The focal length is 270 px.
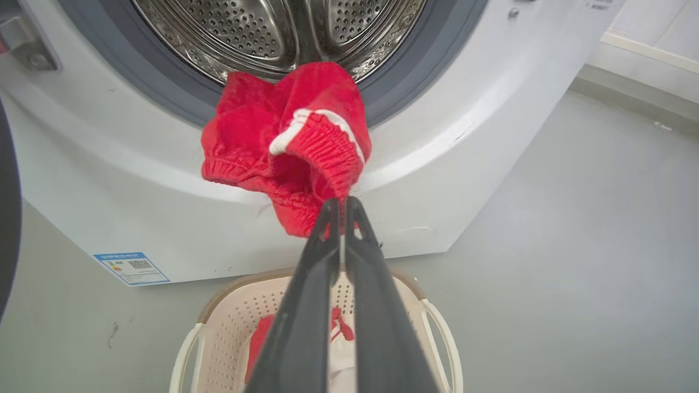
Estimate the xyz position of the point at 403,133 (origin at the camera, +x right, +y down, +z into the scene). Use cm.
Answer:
(6.9, -6.8, 32.8)

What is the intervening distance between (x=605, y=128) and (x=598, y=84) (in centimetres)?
30.9

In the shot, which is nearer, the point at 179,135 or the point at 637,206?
the point at 179,135

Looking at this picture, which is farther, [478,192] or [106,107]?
[478,192]

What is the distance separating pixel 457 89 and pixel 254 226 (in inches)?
12.30

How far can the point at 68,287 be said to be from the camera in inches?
18.47

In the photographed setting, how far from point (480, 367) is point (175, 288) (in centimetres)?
56.0

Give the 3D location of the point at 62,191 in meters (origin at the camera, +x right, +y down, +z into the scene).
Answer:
(-0.310, 0.002, 0.279)

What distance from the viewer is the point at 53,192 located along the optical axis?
0.913ft

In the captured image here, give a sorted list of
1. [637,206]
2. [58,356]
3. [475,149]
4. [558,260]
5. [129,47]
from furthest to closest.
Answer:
[637,206], [558,260], [58,356], [475,149], [129,47]

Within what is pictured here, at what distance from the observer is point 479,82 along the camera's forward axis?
289mm

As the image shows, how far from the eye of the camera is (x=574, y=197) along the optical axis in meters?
0.758

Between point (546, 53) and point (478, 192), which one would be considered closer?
point (546, 53)

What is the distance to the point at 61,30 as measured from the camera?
0.633 feet

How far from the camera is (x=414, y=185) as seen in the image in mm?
371

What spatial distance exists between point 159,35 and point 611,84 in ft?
5.804

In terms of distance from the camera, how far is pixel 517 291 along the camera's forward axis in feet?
1.792

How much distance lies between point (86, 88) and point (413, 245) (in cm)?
49.8

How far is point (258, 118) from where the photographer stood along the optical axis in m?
0.248

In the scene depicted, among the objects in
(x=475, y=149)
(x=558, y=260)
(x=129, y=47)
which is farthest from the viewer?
(x=558, y=260)

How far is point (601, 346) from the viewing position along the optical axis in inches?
18.76

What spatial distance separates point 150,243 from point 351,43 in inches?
21.60

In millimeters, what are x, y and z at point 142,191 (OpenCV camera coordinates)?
(-231, 3, 299)
